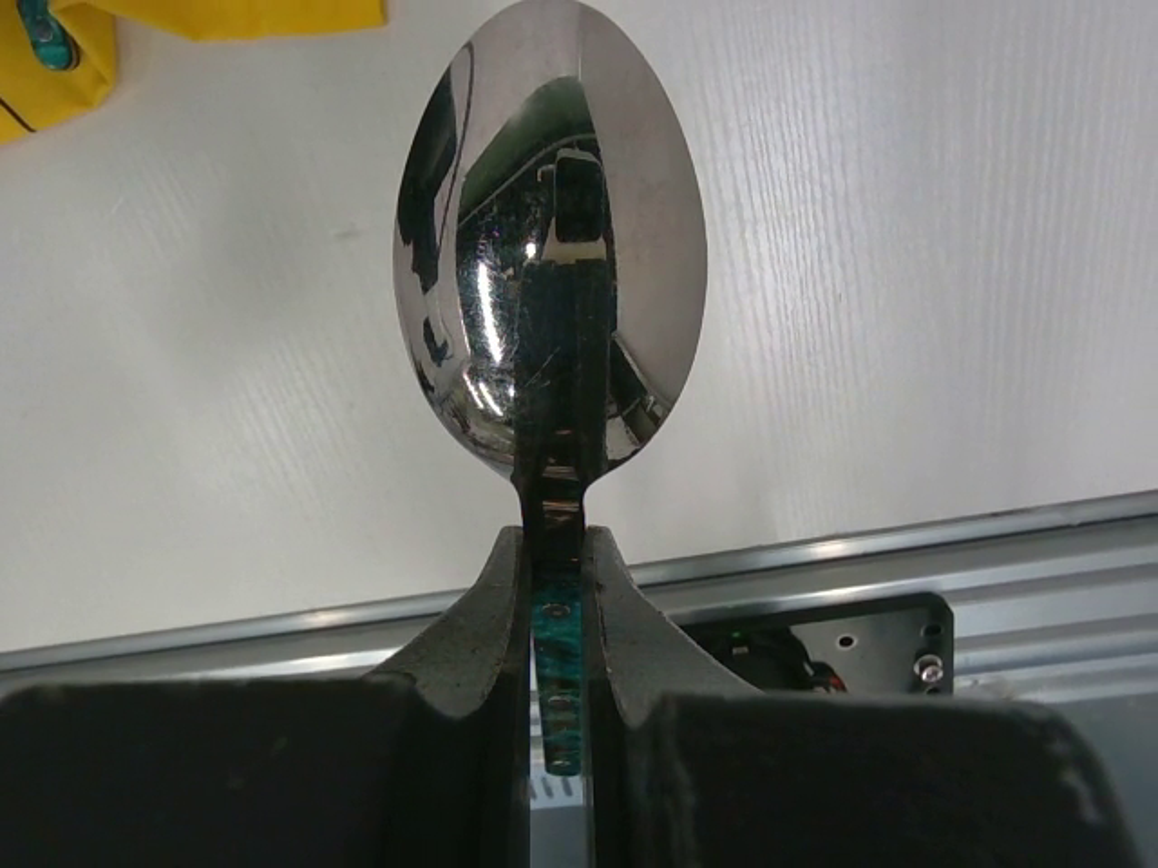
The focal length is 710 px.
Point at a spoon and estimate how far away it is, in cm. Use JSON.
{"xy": [552, 248], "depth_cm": 11.7}
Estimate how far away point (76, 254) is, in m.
0.28
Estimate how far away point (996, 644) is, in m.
0.34
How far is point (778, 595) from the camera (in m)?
0.33
